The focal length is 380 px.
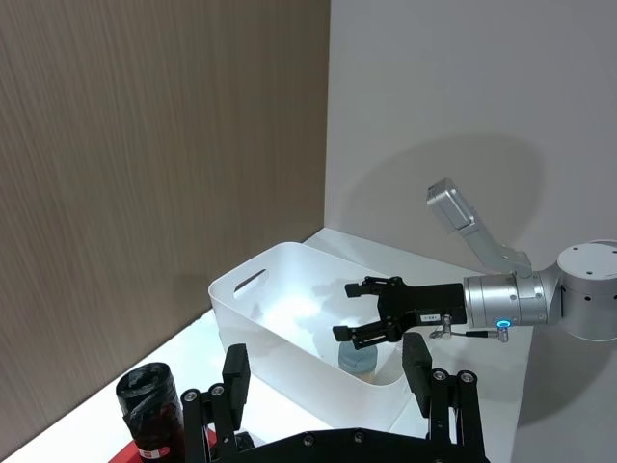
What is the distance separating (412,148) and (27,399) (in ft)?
2.38

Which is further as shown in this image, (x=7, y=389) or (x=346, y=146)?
(x=346, y=146)

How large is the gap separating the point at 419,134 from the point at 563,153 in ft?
0.81

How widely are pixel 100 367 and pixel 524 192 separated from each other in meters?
0.74

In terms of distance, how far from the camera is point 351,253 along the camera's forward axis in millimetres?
859

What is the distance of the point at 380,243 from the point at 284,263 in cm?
30.6

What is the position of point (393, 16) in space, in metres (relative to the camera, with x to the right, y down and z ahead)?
(0.152, -0.383, 0.690)

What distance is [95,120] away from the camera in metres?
0.43

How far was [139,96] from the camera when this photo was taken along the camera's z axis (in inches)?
18.37

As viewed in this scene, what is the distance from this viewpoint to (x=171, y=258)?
0.57 m

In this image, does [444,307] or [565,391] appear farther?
[565,391]

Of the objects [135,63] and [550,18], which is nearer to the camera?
[135,63]

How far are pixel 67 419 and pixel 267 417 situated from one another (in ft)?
0.85

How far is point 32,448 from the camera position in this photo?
17.89 inches

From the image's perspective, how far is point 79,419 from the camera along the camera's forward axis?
1.596 ft

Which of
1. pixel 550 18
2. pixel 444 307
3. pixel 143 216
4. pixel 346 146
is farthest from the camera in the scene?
pixel 346 146

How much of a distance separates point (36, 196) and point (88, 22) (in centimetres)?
19.1

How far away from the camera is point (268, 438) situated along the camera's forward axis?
1.516 feet

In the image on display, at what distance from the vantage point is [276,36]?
644mm

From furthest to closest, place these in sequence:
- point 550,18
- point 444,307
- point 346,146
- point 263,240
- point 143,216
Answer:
point 346,146
point 263,240
point 550,18
point 143,216
point 444,307

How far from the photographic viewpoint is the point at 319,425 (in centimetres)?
47.7

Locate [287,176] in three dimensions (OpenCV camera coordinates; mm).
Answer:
(-47, -103, 781)

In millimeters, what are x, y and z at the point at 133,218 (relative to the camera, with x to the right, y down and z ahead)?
(-236, -10, 504)
